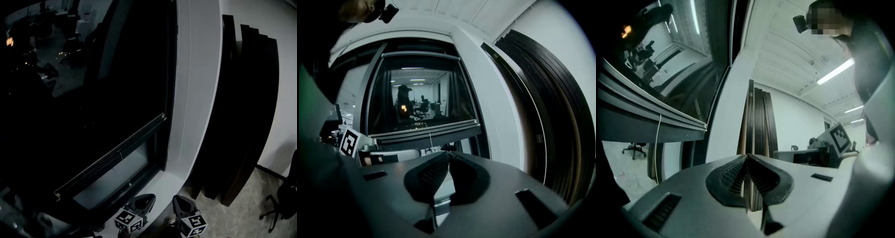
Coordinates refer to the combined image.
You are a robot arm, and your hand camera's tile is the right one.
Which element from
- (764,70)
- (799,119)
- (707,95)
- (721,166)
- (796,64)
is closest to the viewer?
(721,166)

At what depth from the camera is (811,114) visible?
2.338m

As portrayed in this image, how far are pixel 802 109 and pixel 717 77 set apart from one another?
2.903 m

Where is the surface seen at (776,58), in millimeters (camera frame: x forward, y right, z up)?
(1257, 690, 1432)

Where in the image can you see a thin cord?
(656,139)

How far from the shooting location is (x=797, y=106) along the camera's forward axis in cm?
222.6

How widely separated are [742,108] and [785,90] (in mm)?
2113

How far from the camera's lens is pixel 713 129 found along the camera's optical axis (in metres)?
0.578

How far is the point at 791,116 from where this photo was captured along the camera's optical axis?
2.034 metres

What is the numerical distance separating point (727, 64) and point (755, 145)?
1.029 meters

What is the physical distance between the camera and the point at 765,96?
3.199ft

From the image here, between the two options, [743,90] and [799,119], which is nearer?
[743,90]

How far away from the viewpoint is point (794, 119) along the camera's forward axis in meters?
2.036

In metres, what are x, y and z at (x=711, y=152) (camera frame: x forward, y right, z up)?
(0.531, -0.309, -0.283)

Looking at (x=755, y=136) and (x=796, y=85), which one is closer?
(x=755, y=136)

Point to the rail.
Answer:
(654,113)

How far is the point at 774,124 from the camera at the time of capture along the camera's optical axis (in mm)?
908

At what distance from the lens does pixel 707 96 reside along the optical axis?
19.04 inches

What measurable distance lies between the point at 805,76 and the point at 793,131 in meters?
1.689
